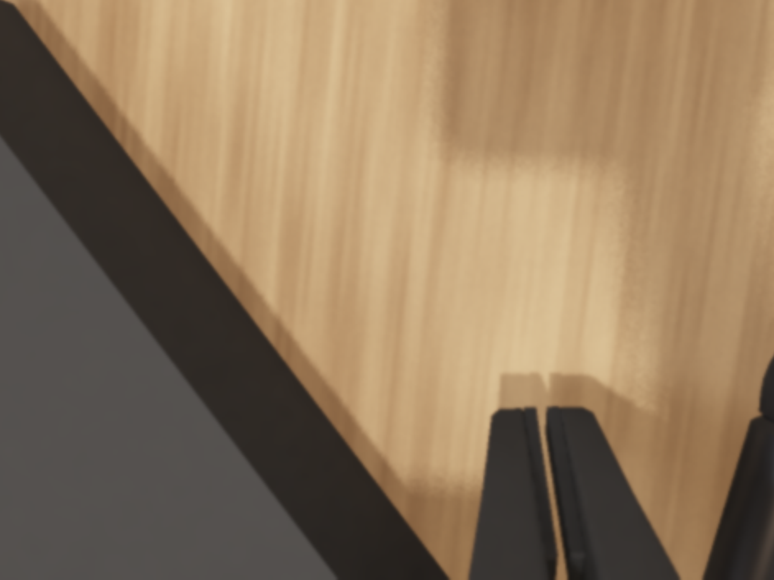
(1) Looking at the gripper, is the block seen at (104,359) off to its left or its right?
Solution: Left.
(2) How distant is the point at (682,193) from the gripper fingertips? Measure in centimeters.
Solution: ~3.1 cm.
(3) what depth is the block seen at (104,359) at
Measure in centimeters.
Solution: ~7.8 cm.
